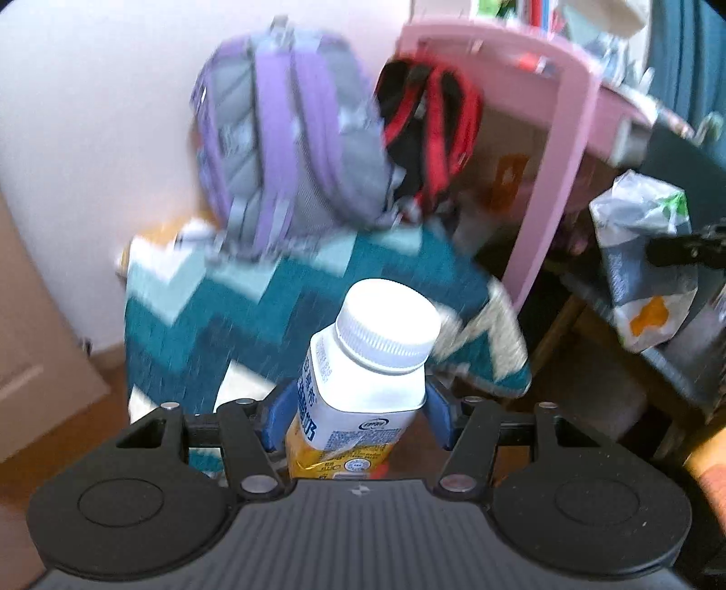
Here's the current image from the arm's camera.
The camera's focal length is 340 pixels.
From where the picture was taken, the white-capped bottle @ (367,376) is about 12 centimetres away.
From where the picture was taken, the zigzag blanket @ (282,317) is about 46 centimetres away.
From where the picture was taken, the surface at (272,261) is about 55 centimetres away.
